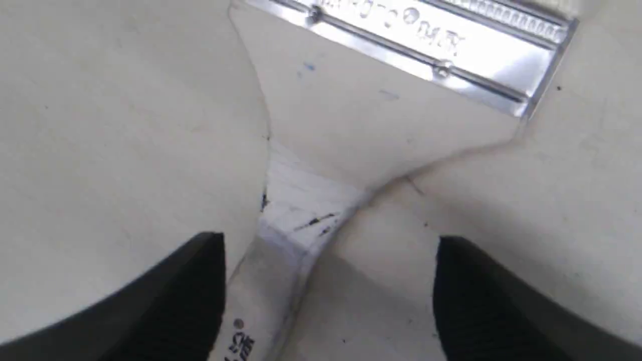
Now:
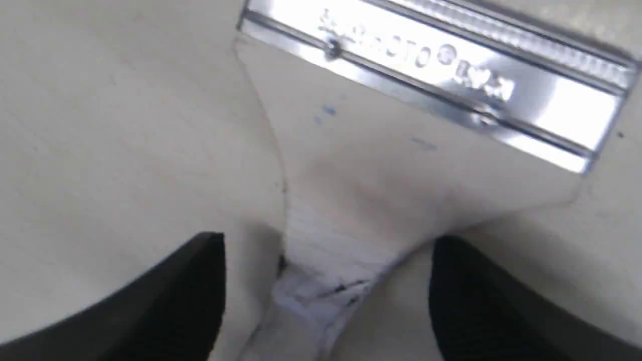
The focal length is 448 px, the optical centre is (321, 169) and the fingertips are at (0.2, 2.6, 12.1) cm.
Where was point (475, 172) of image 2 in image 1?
[432, 118]
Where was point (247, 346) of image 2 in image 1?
[233, 275]
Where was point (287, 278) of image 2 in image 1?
[269, 213]
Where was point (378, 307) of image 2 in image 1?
[346, 238]
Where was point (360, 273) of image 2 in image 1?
[331, 207]
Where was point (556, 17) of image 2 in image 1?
out of view
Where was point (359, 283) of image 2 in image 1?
[330, 216]
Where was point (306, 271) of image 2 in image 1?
[285, 207]
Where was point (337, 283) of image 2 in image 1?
[311, 216]
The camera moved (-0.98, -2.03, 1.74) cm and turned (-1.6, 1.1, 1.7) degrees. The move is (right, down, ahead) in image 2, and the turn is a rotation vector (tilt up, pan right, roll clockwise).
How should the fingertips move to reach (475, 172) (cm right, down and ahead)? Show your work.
Same point in image 1: (432, 118)
Lens distortion: small
With the camera's turn undone = (432, 118) rotated by (1.6, -1.1, -1.7) degrees = (422, 102)
Shift in y = 102 − 172 = -70 px
Pixels from centre = 102 − 169 = -67 px
Depth = (focal length × move down − pixels from centre × move ahead) / shift = (448 × (-2.03) − (-67) × 1.74) / (-70) = (-909.44 − (-116.58)) / (-70) = -792.86 / (-70) = 11.3 cm
Right of the camera = (x − centre x) × depth / focal length = (475 − 321) × 11.3 / 448 = 3.9 cm
Down from the camera = (y − centre y) × depth / focal length = (172 − 169) × 11.3 / 448 = 0.1 cm
From the fingertips = (right, down, depth) − fingertips = (3.9, 0.1, 11.3) − (0.2, 2.6, 12.1) = (3.7, -2.5, -0.8) cm
Between the fingers? no
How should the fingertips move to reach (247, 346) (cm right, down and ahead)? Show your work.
Same point in image 1: (233, 275)
Lens distortion: small
With the camera's turn undone = (233, 275) rotated by (1.6, -1.1, -1.7) degrees = (228, 265)
Shift in y = 265 − 346 = -81 px
Pixels from centre = 265 − 169 = 96 px
Depth = (focal length × move down − pixels from centre × move ahead) / shift = (448 × (-2.03) − 96 × 1.74) / (-81) = (-909.44 − 167.04) / (-81) = -1076.48 / (-81) = 13.3 cm
Right of the camera = (x − centre x) × depth / focal length = (247 − 321) × 13.3 / 448 = -2.2 cm
Down from the camera = (y − centre y) × depth / focal length = (346 − 169) × 13.3 / 448 = 5.3 cm
From the fingertips = (right, down, depth) − fingertips = (-2.2, 5.3, 13.3) − (0.2, 2.6, 12.1) = (-2.4, 2.7, 1.2) cm
Between the fingers? no
